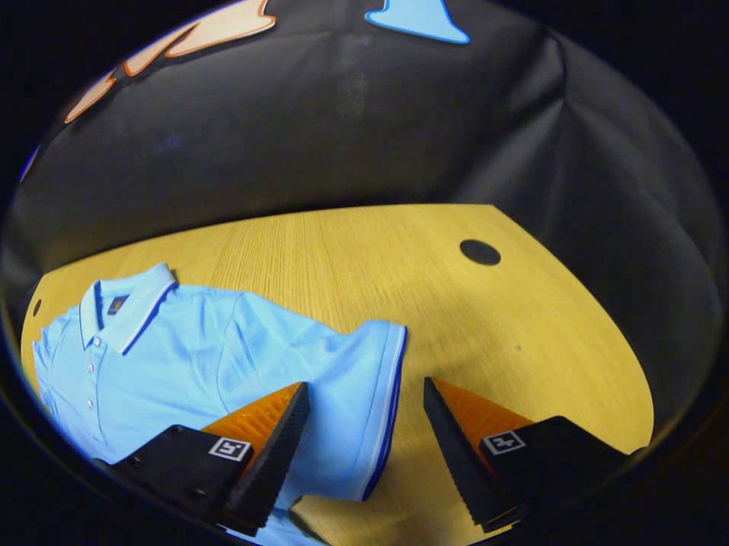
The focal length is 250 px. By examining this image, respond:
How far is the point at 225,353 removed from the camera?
0.501 ft

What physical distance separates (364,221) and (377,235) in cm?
3.9

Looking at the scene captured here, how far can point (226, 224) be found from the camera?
0.291 metres

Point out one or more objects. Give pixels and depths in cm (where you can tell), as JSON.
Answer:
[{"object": "yellow wood-grain table", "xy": [487, 318], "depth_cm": 19.3}, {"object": "white collar", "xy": [130, 307]}, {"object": "light blue short-sleeved polo shirt", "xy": [197, 364], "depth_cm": 14.0}]

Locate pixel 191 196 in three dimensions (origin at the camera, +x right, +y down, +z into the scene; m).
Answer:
(-0.231, -0.119, 0.249)

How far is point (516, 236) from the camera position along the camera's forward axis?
1.011ft

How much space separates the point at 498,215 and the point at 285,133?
353mm

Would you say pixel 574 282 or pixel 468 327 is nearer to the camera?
pixel 468 327

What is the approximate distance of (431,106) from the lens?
0.252 meters

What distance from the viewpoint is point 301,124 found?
0.233 metres

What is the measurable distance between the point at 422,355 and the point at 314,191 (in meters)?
0.271

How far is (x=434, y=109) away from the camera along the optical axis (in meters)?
0.257

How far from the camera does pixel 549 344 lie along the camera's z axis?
168 mm

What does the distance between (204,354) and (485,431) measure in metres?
0.192

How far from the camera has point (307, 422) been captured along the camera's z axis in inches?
4.69

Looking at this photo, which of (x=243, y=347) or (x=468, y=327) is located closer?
(x=243, y=347)

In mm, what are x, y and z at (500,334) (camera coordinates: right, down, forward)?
(116, 60, 179)

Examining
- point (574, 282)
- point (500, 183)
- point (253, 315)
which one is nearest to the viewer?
point (253, 315)
